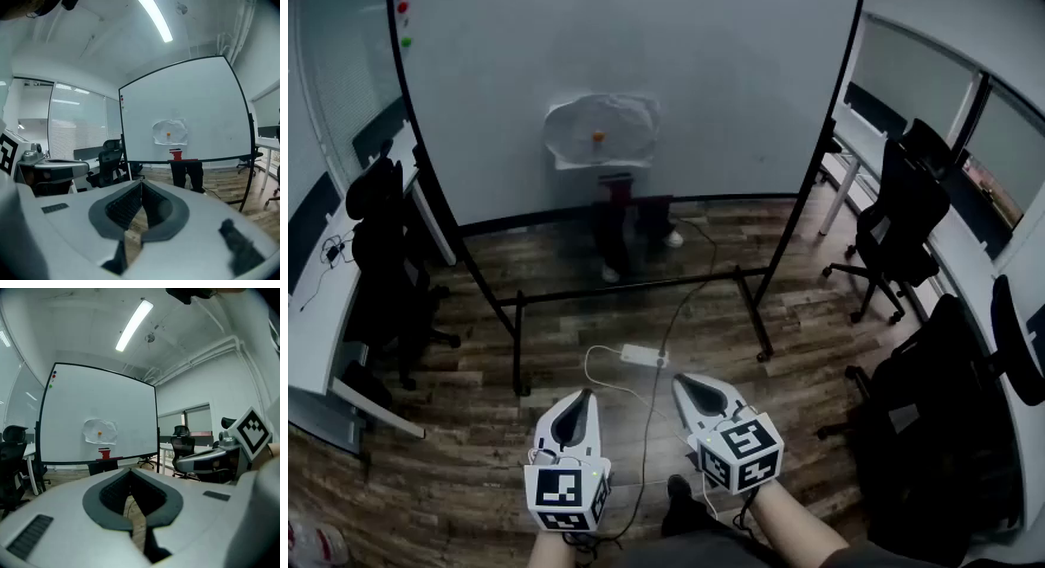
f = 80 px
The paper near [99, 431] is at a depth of 64.1 cm.
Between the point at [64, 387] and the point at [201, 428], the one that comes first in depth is the point at [64, 387].
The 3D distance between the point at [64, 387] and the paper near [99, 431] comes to 50.1 cm.
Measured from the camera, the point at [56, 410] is 44.4 cm away.
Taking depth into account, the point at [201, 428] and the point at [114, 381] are 236.8 cm apart.
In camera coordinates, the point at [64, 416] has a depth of 48.4 cm.
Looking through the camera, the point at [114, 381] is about 76.0 cm away.
